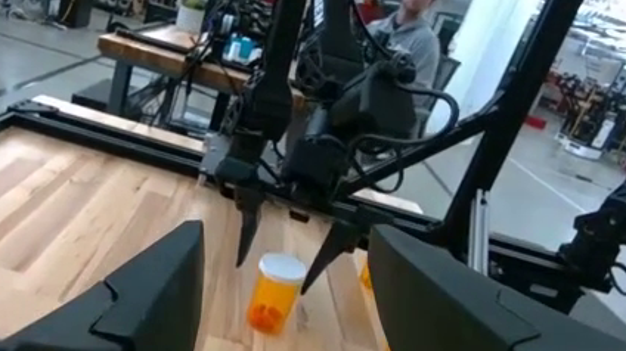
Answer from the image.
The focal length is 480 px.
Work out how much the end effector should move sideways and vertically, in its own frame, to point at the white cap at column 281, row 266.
right 1.9 cm, then down 19.2 cm
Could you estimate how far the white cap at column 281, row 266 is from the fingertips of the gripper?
36.1 cm
